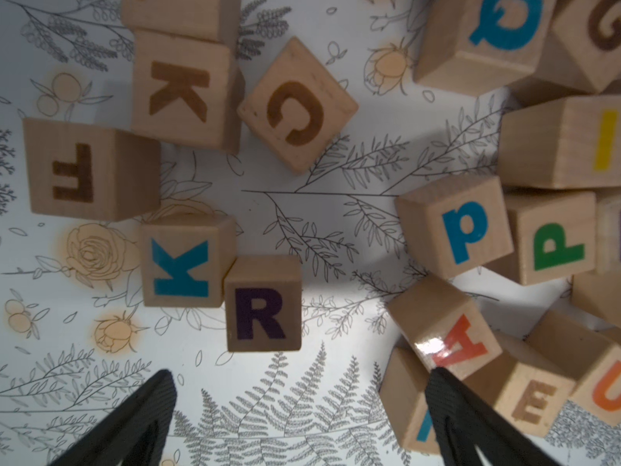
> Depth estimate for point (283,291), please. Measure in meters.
0.100 m
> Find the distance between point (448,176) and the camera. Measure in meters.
0.124 m
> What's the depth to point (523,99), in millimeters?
119 mm
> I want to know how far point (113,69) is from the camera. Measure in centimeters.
10.5 cm
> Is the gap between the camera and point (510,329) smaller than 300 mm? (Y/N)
Y
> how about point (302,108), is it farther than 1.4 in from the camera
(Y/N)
Y
